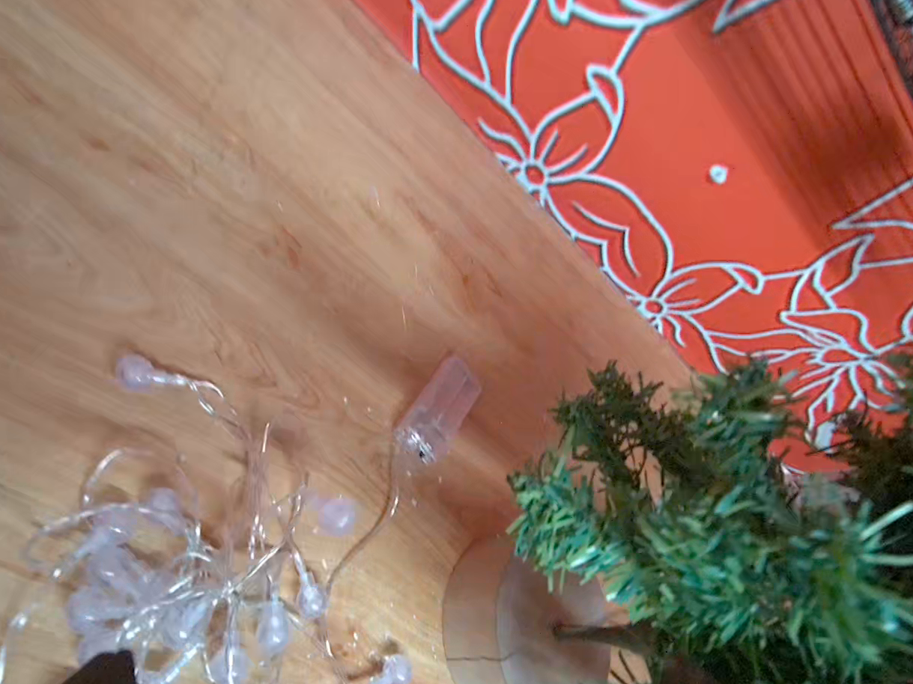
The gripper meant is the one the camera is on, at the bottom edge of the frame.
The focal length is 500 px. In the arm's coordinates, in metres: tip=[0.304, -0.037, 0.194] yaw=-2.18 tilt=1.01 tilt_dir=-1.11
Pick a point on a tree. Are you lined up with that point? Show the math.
Tree: at (892, 604)
Spot straight below the gripper: (161, 638)
Offset right in the picture ≈ 0.142 m
Offset up in the picture ≈ 0.011 m
Picture right, in the arm's axes = (cos(yaw), sin(yaw)) = (cos(-2.18), sin(-2.18)) = (-0.572, -0.820)
Picture up, in the arm's axes = (-sin(yaw), cos(yaw)) = (0.820, -0.572)
Move = offset right × picture right + offset up × picture up = 0.142 × (-0.572, -0.820) + 0.011 × (0.820, -0.572) = (-0.072, -0.123) m
Target = tip + move = (0.304, -0.037) + (-0.072, -0.123) = (0.232, -0.160) m
Distance to move = √((-0.072)² + (-0.123)²) = 0.143 m
Lined up (within 0.02 m)? 0.143 ≥ 0.02, so no
